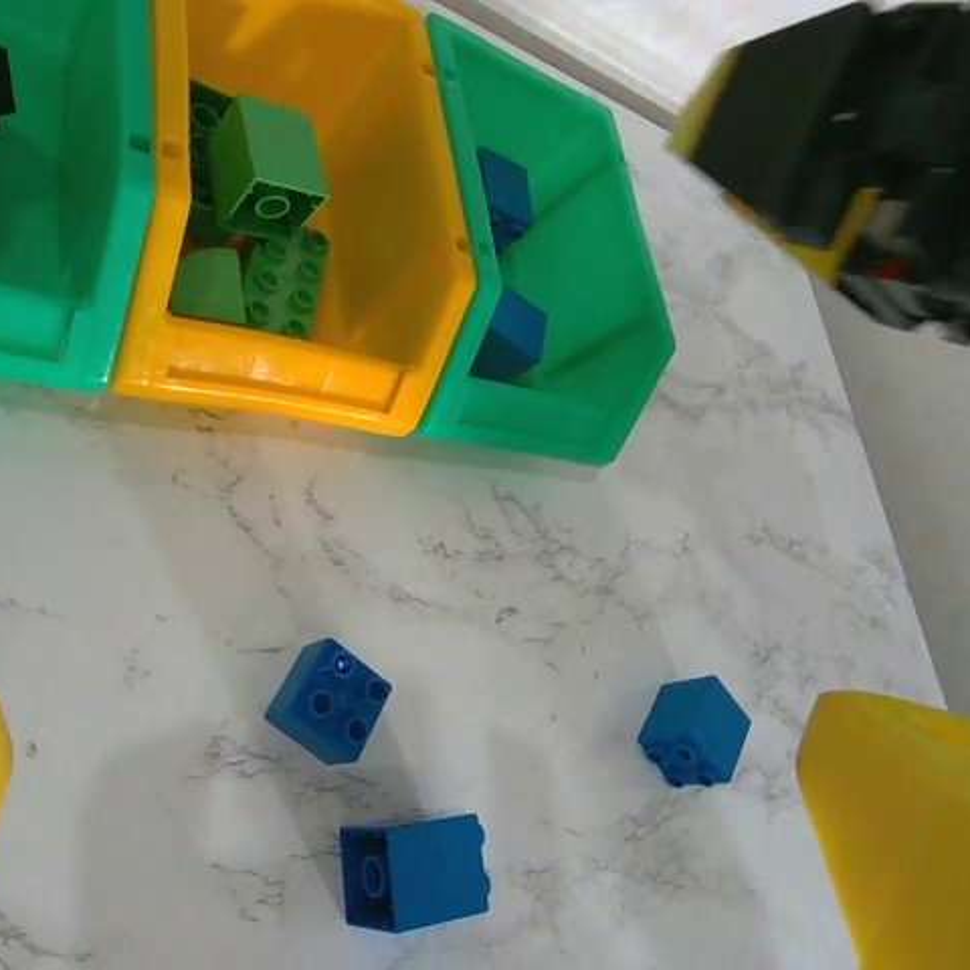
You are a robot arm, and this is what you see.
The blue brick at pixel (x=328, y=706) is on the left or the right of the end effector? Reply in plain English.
The blue brick at pixel (x=328, y=706) lies to the gripper's left.

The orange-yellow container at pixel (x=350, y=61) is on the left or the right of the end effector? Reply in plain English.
The orange-yellow container at pixel (x=350, y=61) lies to the gripper's left.

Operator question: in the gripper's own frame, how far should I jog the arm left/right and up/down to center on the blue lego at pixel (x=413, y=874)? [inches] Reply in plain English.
To center the blue lego at pixel (x=413, y=874) on the tool axis, the gripper moves 0.1 in to the right and 6.4 in down.

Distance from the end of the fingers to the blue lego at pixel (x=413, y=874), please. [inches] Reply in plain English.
Straight-line range from the fingertips to the blue lego at pixel (x=413, y=874): 7.3 in.

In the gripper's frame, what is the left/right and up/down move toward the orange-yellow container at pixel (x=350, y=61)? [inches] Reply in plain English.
Aligning the claw with the orange-yellow container at pixel (x=350, y=61) in the gripper frame takes 1.0 in to the left and 2.5 in up.

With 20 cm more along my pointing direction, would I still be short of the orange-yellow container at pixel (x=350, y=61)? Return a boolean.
true

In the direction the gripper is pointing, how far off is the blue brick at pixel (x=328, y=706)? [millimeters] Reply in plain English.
In the gripper's forward direction, the gap from the tips to the blue brick at pixel (x=328, y=706) measures 127 mm.

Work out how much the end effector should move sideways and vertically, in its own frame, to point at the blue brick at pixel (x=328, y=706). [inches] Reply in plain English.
Aligning the claw with the blue brick at pixel (x=328, y=706) in the gripper's own frame takes 1.0 in to the left and 4.9 in down.

